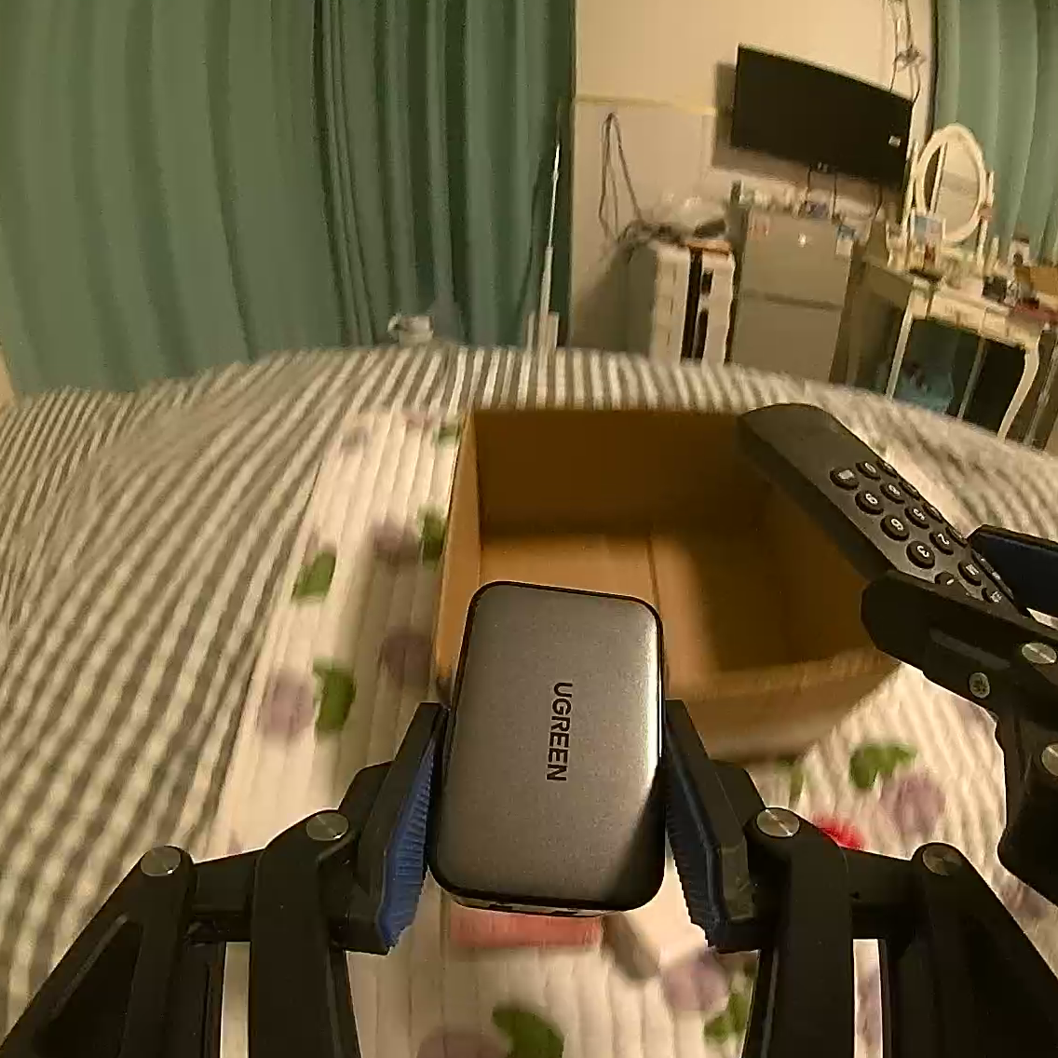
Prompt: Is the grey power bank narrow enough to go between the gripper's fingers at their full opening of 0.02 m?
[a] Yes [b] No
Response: [b] No

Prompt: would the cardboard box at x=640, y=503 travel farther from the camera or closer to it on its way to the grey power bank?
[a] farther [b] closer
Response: [b] closer

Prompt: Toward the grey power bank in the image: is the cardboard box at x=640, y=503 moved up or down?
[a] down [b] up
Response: [a] down

